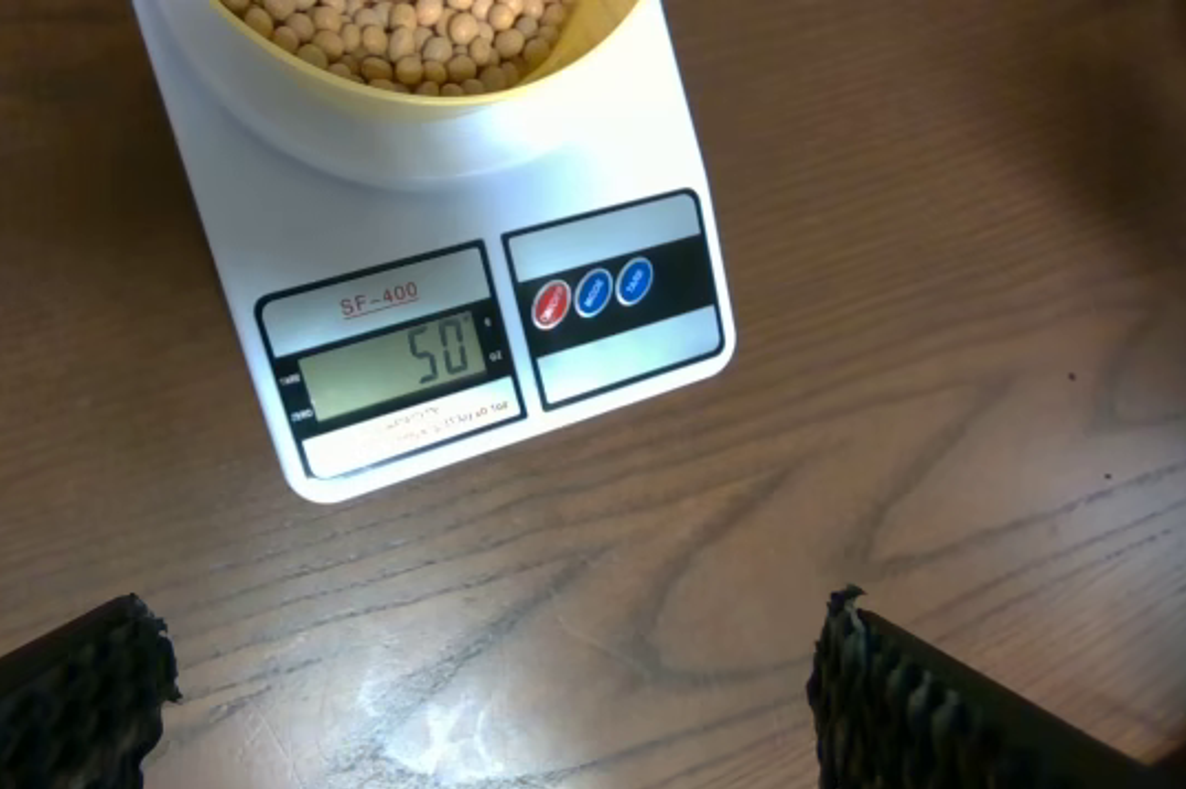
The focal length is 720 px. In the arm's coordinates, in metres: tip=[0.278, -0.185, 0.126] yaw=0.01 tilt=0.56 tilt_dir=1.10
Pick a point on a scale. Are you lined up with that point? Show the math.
Scale: pixel (475, 300)
Where the gripper would land: (374, 518)
Error right in the image ≈ 0.026 m
Error up in the image ≈ 0.067 m
Image right, in the arm's axes = (cos(yaw), sin(yaw)) = (cos(0.01), sin(0.01)) = (1.000, 0.010)
Image up, in the arm's axes = (-sin(yaw), cos(yaw)) = (-0.010, 1.000)
Move = error right · image right + error up · image up = 0.026 · (1.000, 0.010) + 0.067 · (-0.010, 1.000) = (0.025, 0.067) m
Target = tip + move = (0.278, -0.185) + (0.025, 0.067) = (0.303, -0.118) m
Distance to move = √(0.025² + 0.067²) = 0.072 m
Lined up (within 0.02 m)? 0.072 ≥ 0.02, so no
